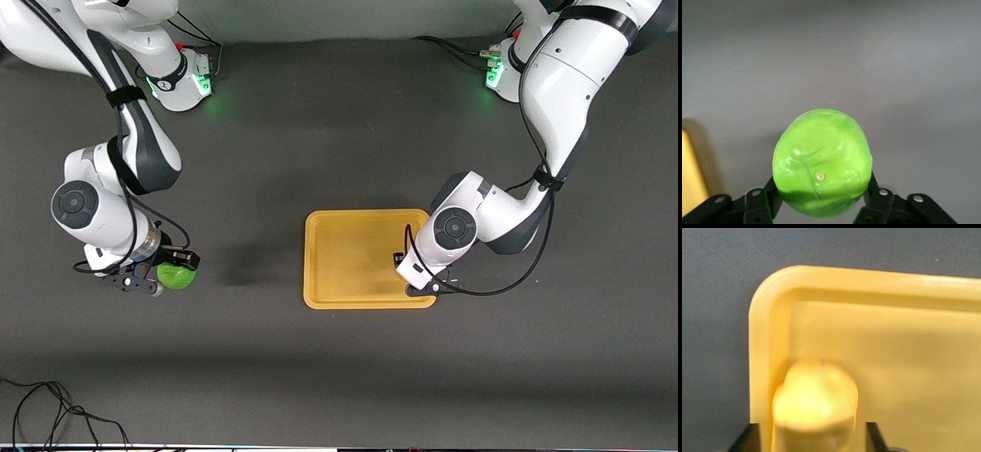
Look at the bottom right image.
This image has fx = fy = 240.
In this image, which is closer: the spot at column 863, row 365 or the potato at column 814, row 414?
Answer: potato at column 814, row 414
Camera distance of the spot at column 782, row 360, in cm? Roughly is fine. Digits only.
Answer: 19
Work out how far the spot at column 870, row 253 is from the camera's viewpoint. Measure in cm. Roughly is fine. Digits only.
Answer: 18
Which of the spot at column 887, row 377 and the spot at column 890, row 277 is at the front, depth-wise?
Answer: spot at column 890, row 277
